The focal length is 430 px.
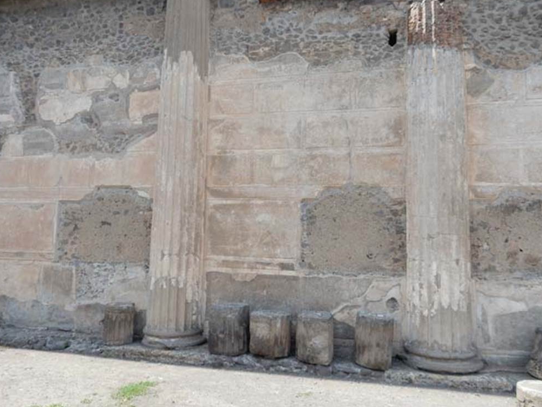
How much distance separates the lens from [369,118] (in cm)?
480

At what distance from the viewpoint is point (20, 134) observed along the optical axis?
5820mm

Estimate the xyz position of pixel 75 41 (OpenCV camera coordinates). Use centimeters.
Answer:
(-266, -221, 581)

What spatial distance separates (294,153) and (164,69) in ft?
6.11

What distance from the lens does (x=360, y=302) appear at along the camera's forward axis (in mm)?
4575

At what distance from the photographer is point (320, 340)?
4.20m

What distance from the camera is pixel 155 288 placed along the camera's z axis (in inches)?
188

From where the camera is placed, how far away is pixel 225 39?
5328mm

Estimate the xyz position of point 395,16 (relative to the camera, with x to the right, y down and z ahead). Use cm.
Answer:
(142, -215, 490)

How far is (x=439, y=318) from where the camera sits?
13.6ft

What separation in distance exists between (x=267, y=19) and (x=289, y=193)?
7.21 feet

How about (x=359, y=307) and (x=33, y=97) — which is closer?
(x=359, y=307)

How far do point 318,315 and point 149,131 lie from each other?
3014 millimetres

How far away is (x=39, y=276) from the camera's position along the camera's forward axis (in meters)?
5.46

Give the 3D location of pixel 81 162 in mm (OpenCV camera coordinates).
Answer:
(-2452, -527, 5518)

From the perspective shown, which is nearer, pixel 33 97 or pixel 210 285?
pixel 210 285

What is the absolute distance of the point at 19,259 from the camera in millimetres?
5555

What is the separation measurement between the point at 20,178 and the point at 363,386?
16.4 feet

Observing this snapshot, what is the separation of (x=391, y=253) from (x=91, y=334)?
3.70 m

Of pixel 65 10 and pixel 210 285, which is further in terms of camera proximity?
pixel 65 10

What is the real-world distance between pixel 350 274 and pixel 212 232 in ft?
5.47
